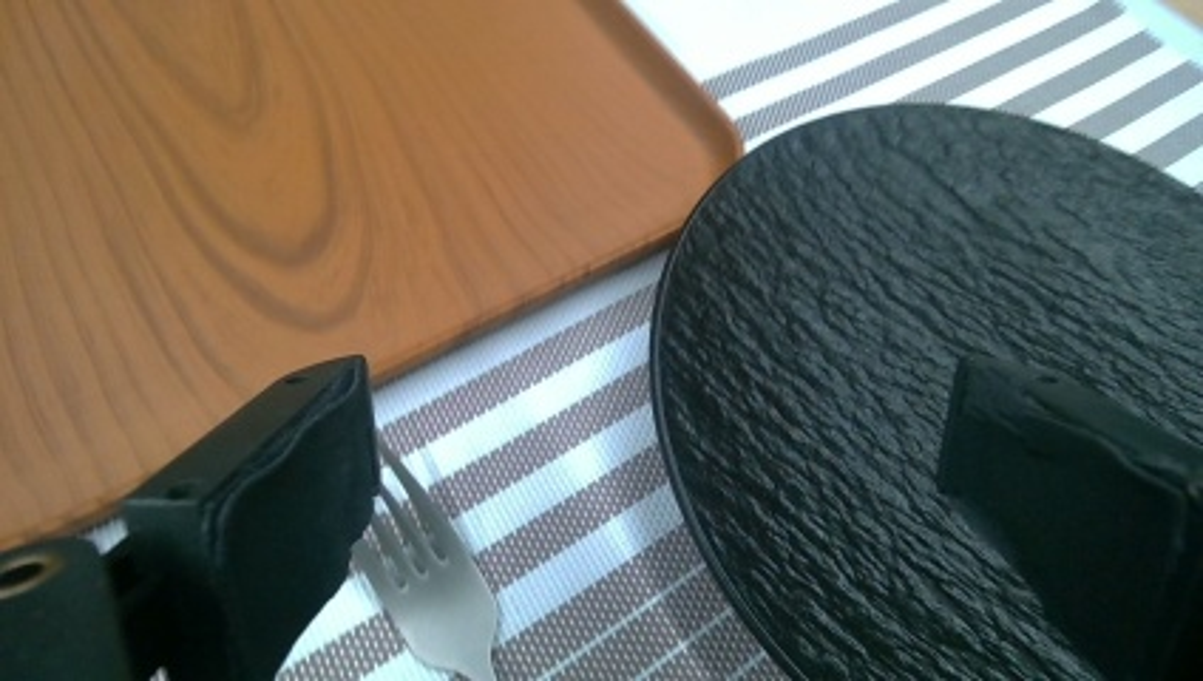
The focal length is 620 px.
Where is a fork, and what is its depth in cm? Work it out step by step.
Pixel: (432, 597)
Edges: (374, 601), (461, 538)
Size in the image = sqrt((461 - 374)**2 + (601 - 538)**2) = 107 px
True size ~ 2.6 cm
Distance = focal length * true size / size in the image = 620 * 2.6 / 107 = 15.1 cm
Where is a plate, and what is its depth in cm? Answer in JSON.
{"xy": [880, 310], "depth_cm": 19.2}
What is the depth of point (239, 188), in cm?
20.9
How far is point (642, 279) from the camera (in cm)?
20.5
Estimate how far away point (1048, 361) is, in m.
0.188
